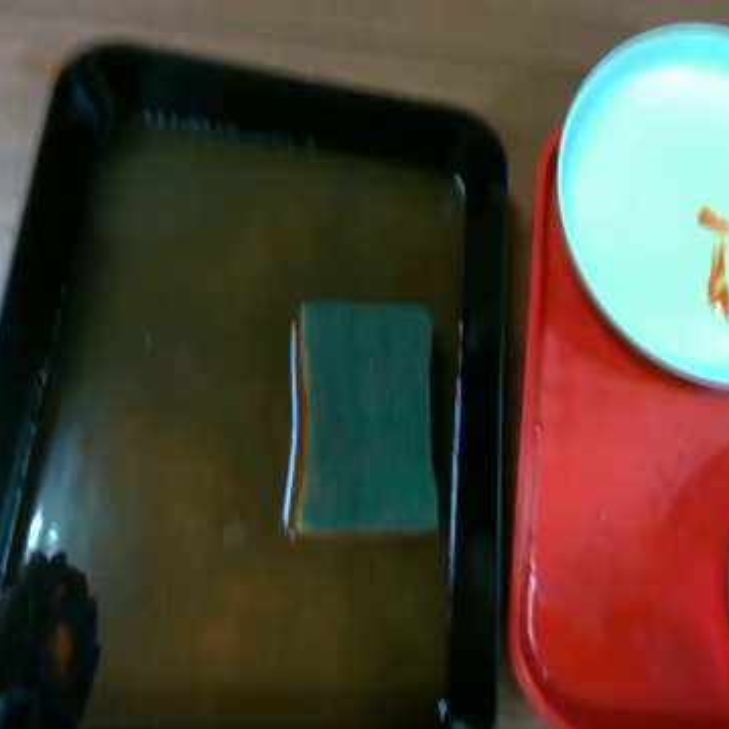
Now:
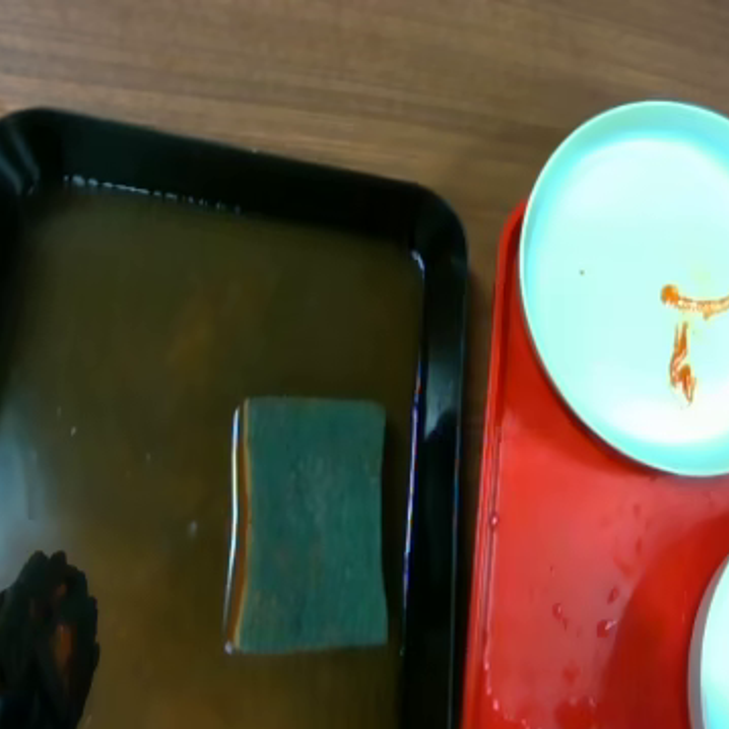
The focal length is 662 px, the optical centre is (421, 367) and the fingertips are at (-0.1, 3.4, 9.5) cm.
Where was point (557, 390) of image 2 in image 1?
[597, 306]
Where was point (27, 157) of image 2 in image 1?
[104, 89]
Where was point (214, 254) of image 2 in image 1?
[270, 182]
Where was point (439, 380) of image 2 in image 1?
[483, 293]
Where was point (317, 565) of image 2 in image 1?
[372, 455]
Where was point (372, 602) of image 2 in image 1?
[424, 490]
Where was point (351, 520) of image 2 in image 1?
[403, 415]
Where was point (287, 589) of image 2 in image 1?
[344, 475]
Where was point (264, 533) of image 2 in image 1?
[323, 423]
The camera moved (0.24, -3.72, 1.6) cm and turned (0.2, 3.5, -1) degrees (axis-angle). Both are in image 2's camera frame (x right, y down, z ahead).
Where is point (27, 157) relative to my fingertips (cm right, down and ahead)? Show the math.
Match in image 1: (104, 89)
Lens distortion: small
Without the rotation = (104, 89) rotated by (-0.2, -3.5, 1) degrees = (58, 77)
Shift in y = 77 − 157 = -80 px
Pixels from centre = 77 − 367 = -290 px
Depth = (focal length × move down − pixels from centre × move ahead) ÷ shift = (662 × (-3.72) − (-290) × 1.6) ÷ (-80) = (-2462.64 − (-464)) ÷ (-80) = -1998.64 ÷ (-80) = 25.0 cm
Right of the camera ≈ -15.1 cm
Down from the camera ≈ -8.0 cm
From the fingertips = (right, down, depth) − fingertips = (-15.1, -8.0, 25.0) − (-0.1, 3.4, 9.5) = (-15.0, -11.4, 15.5) cm
If I closed now, would that point be between the fingertips? no
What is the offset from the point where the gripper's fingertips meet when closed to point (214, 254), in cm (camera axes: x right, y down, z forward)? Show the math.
Match in image 1: (270, 182)
Lens distortion: small
Without the rotation = (270, 182) rotated by (-0.2, -3.5, 1) degrees = (230, 179)
Shift in y = 179 − 254 = -75 px
Pixels from centre = 179 − 367 = -188 px
Depth = (focal length × move down − pixels from centre × move ahead) ÷ shift = (662 × (-3.72) − (-188) × 1.6) ÷ (-75) = (-2462.64 − (-300.8)) ÷ (-75) = -2161.84 ÷ (-75) = 28.8 cm
Right of the camera = (x − centre x) × depth ÷ focal length = (214 − 421) × 28.8 ÷ 662 = -9.0 cm
Down from the camera = (y − centre y) × depth ÷ focal length = (254 − 367) × 28.8 ÷ 662 = -4.9 cm
From the fingertips = (right, down, depth) − fingertips = (-9.0, -4.9, 28.8) − (-0.1, 3.4, 9.5) = (-8.9, -8.3, 19.3) cm
If I closed now, would that point be between the fingertips? no
